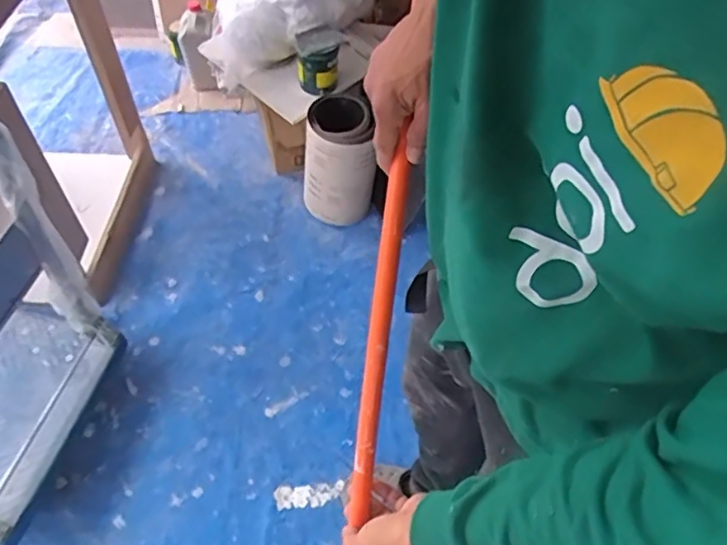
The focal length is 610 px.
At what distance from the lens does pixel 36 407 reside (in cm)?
127.8

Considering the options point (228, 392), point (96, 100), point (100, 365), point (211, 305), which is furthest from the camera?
point (96, 100)

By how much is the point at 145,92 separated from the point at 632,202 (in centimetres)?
226.2

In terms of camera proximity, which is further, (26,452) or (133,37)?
(133,37)

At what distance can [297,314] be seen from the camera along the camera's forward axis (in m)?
1.597

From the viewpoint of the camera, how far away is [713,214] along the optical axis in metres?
0.217

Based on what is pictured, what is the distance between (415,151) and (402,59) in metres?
0.082

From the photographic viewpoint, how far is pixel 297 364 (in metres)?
1.513

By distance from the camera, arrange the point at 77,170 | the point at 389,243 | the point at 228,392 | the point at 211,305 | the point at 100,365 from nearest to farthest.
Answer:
the point at 389,243, the point at 100,365, the point at 228,392, the point at 211,305, the point at 77,170

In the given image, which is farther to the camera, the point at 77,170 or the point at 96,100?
the point at 96,100

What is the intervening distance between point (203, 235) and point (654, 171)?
5.256ft

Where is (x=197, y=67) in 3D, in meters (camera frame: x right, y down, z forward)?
(-0.554, -0.687, 2.058)

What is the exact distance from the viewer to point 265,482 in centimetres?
133.1

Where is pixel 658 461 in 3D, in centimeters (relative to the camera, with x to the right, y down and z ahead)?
(17.5, 11.2, 36.2)

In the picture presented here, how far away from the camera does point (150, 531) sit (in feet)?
4.126

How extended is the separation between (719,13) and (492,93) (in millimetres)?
162

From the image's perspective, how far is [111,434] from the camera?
138.4 centimetres

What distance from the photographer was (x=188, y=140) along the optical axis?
204.8 cm

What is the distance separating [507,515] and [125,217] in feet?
5.060

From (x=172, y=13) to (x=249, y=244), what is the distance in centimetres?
107.6

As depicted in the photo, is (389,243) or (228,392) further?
(228,392)

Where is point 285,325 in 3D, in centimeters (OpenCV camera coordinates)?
(-19.9, 13.6, 156.6)

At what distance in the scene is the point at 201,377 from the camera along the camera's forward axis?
148.9 centimetres
